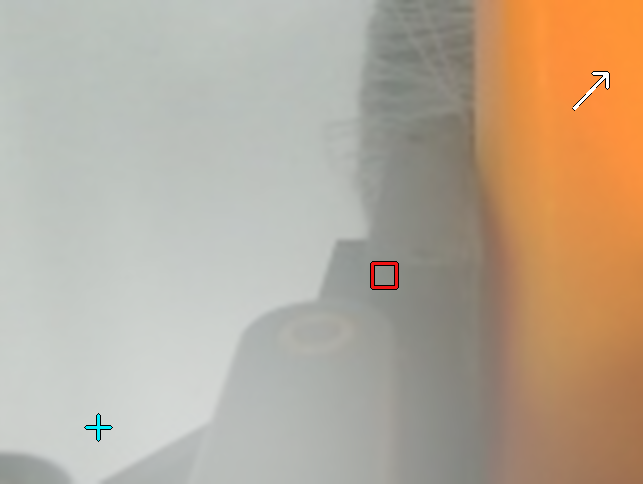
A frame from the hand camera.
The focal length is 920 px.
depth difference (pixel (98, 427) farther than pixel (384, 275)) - 0.074 m
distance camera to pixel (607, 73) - 0.083 m
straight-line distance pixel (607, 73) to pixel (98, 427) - 0.102 m
